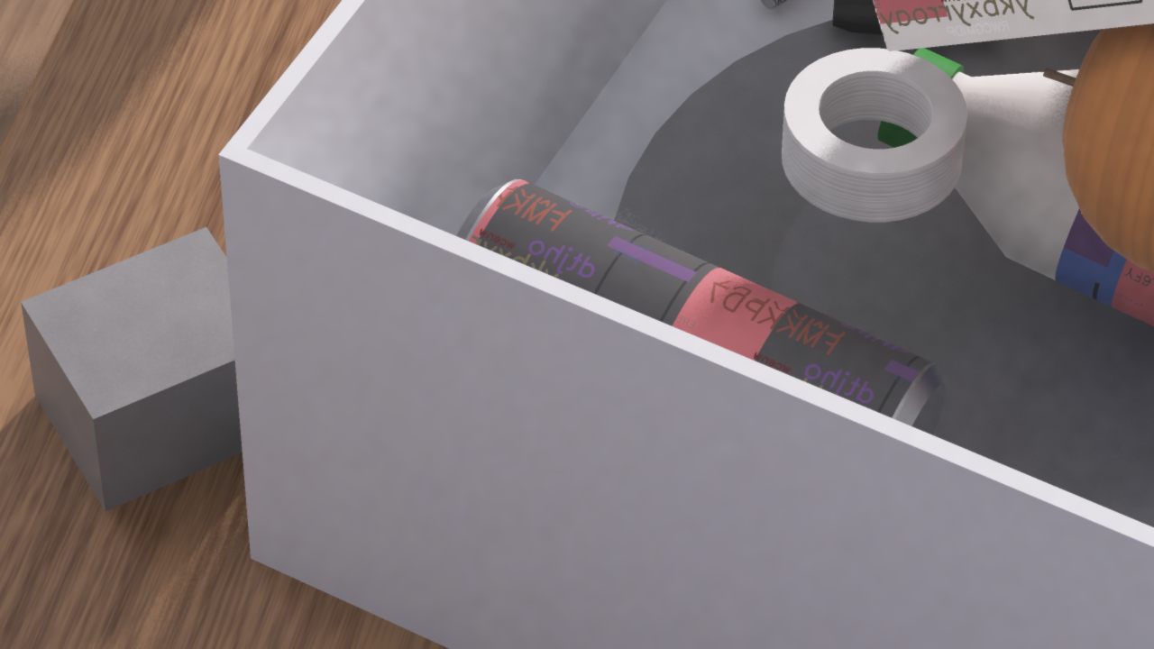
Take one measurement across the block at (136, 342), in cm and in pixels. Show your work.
Actual size ≈ 6.4 cm
Edge pixels: (106, 267), (190, 474)
Apparent size = √((190 − 106)² + (474 − 267)²) = 223 px
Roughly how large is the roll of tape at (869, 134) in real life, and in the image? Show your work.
Actual size ≈ 5.0 cm
Edge pixels: (784, 125), (963, 145)
Apparent size = √((963 − 784)² + (145 − 125)²) = 180 px
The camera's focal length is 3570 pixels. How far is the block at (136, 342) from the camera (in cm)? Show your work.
Depth = focal length × actual size / apparent size = 3570 × 6.4 / 223 = 102.5 cm
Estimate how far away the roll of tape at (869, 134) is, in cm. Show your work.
Depth = focal length × actual size / apparent size = 3570 × 5.0 / 180 = 99.2 cm
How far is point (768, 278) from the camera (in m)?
1.068
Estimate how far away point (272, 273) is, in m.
0.902
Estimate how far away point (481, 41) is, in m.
1.003
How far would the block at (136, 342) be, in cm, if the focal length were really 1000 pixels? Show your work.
Depth = focal length × actual size / apparent size = 1000 × 6.4 / 223 = 28.7 cm
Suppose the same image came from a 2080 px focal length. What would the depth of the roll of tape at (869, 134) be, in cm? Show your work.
Depth = focal length × actual size / apparent size = 2080 × 5.0 / 180 = 57.8 cm
